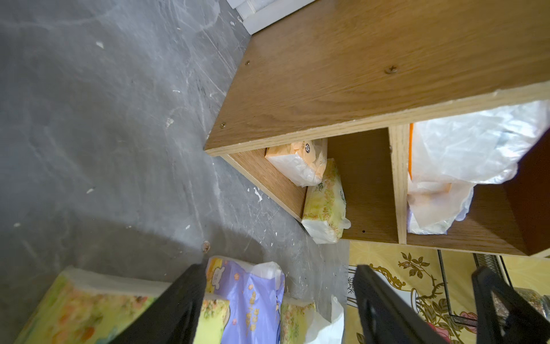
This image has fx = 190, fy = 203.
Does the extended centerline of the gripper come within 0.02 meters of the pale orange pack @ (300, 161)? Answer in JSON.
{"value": false}
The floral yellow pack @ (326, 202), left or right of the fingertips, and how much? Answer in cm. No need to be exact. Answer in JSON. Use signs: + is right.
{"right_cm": 8}
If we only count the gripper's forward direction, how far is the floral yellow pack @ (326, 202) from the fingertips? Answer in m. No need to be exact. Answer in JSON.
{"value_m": 0.19}
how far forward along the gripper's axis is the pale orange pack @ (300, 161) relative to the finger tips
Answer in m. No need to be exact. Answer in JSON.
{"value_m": 0.16}
